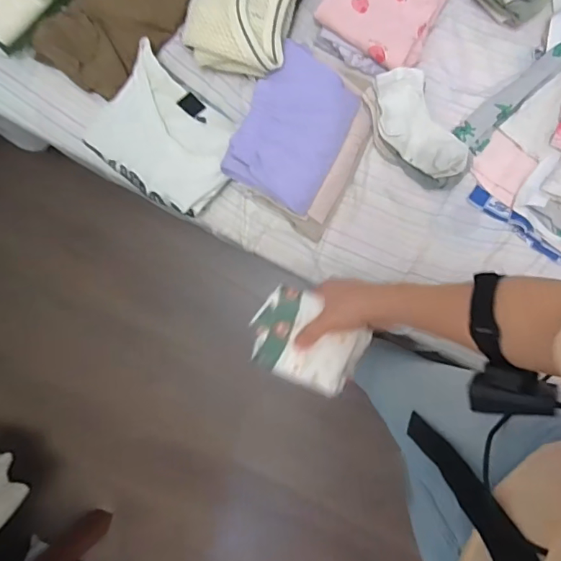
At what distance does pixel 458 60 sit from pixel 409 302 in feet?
1.453

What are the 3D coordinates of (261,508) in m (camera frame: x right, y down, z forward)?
(-0.042, 0.616, 1.408)

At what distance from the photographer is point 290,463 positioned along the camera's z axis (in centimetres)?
140.2

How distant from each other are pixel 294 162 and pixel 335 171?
6.3 centimetres

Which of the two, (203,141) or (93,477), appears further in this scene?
(93,477)

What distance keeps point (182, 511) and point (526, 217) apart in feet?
3.929

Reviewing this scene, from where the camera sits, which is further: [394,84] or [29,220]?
[29,220]

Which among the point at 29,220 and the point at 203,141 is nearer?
the point at 203,141

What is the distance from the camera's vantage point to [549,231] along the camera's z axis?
2.291 feet

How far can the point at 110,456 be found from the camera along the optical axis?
1408 mm

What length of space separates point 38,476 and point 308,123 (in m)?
1.181

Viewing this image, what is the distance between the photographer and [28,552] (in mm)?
1345

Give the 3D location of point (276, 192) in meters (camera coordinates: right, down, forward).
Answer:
(-0.003, -0.130, 0.724)

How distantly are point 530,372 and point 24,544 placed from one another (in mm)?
1383

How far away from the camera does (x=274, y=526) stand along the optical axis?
139.9 cm

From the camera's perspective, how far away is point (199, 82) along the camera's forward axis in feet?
2.564

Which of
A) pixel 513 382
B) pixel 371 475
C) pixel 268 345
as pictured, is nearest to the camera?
pixel 513 382

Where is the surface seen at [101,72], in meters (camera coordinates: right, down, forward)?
(-0.264, -0.313, 0.758)

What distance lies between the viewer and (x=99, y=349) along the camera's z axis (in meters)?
1.447

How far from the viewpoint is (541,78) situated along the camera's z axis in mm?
681

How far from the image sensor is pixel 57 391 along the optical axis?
1.415 meters

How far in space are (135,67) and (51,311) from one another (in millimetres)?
899

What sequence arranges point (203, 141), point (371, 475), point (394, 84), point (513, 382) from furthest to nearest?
point (371, 475) > point (203, 141) > point (394, 84) > point (513, 382)
